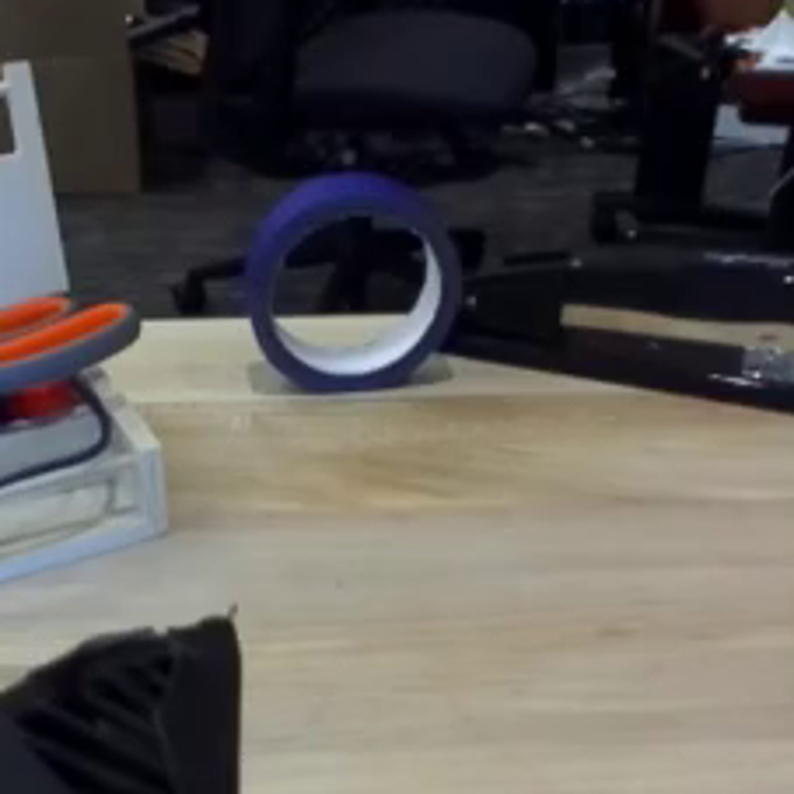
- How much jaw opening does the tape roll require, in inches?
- 3.8 inches.
